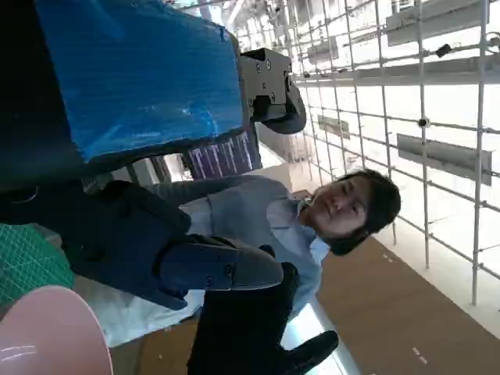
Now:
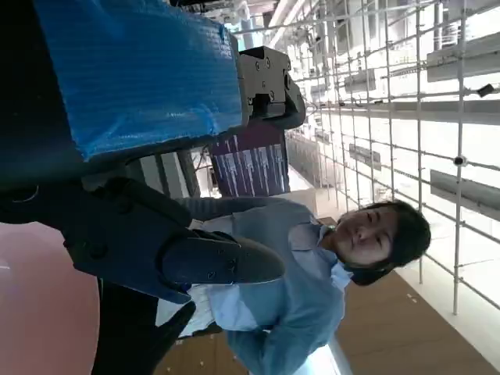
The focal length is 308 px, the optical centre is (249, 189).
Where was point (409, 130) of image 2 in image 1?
[374, 96]
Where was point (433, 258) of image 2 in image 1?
[405, 218]
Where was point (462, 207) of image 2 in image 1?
[428, 167]
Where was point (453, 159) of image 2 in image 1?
[417, 122]
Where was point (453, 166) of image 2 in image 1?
[418, 128]
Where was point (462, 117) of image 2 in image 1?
[423, 79]
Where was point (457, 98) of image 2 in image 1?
[417, 61]
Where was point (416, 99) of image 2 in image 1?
[379, 65]
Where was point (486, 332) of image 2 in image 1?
[455, 281]
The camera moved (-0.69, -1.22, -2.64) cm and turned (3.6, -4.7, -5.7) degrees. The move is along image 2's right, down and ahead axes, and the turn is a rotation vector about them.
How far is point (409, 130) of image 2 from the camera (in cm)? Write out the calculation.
Same point in image 1: (374, 96)
Lens distortion: small
Corrected for the turn = (374, 96) rotated by (-3.6, 4.7, 5.7) degrees = (410, 128)
Disparity in y = 128 - 130 = -2 px, too small to triangulate
Depth by eye ≈ 330.2 cm
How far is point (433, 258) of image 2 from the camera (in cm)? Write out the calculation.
Same point in image 1: (405, 218)
Lens distortion: small
Corrected for the turn = (405, 218) rotated by (-3.6, 4.7, 5.7) degrees = (435, 257)
Disparity in x = 435 - 433 = 2 px, too small to triangulate
Depth by eye ≈ 328.2 cm
